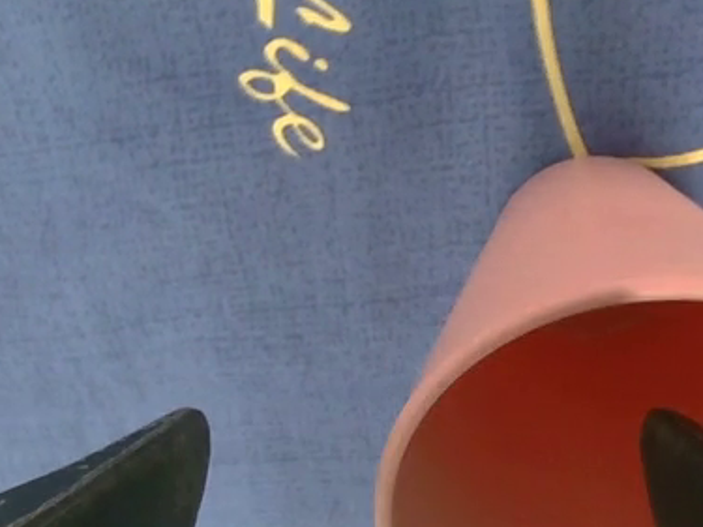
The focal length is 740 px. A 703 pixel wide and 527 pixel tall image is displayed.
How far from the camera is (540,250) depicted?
4.94 inches

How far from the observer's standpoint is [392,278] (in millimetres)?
237

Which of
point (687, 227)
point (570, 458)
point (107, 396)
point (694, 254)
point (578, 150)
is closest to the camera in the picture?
point (694, 254)

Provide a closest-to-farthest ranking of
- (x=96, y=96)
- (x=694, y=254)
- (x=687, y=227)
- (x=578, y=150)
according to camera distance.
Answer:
(x=694, y=254) < (x=687, y=227) < (x=578, y=150) < (x=96, y=96)

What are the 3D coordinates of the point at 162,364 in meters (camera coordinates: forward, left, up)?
(0.269, 0.067, -0.036)

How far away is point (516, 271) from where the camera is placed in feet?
0.401

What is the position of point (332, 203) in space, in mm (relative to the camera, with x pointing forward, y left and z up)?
(233, 5, 18)

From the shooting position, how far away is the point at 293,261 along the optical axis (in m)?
0.243

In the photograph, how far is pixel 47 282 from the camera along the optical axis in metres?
0.268

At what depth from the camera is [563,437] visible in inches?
7.05

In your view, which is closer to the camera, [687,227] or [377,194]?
[687,227]

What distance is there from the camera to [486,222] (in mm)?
222

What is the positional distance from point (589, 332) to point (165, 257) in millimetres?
140

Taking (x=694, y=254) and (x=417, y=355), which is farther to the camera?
(x=417, y=355)

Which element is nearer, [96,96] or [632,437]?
[632,437]

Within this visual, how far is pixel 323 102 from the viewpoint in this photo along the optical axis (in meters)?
0.223

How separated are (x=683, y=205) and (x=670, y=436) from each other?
5.2 centimetres

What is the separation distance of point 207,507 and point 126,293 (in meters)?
0.091

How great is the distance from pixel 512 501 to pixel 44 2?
0.196 meters

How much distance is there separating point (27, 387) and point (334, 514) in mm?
125

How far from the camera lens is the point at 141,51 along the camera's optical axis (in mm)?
231

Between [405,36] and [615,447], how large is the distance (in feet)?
0.412

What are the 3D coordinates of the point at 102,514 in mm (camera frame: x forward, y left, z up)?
(104, 34, -35)
